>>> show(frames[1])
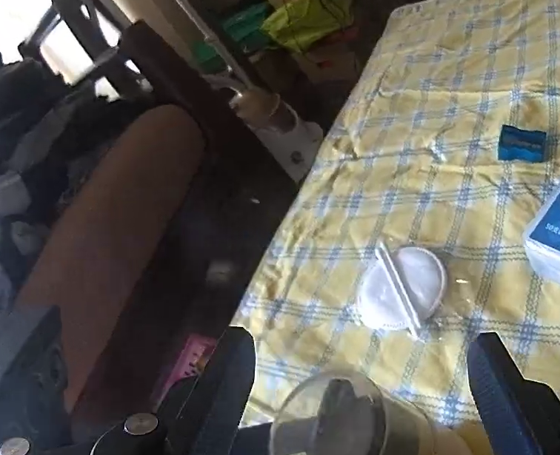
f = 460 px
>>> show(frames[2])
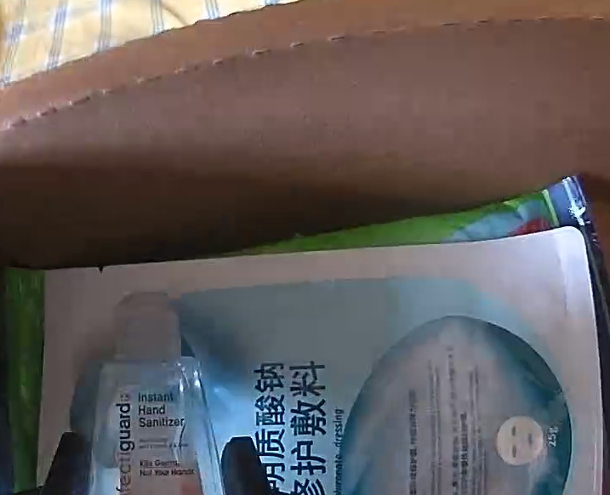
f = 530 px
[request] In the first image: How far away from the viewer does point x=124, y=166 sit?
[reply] Along the camera's viewing axis, point x=124, y=166 is 30.7 inches out.
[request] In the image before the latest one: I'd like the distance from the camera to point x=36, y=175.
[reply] The camera is separated from point x=36, y=175 by 30.2 inches.
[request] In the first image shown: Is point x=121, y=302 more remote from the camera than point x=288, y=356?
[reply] yes
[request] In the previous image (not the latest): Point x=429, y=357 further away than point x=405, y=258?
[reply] no
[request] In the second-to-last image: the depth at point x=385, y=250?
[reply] Seen from the camera, point x=385, y=250 lies at a depth of 11.1 inches.
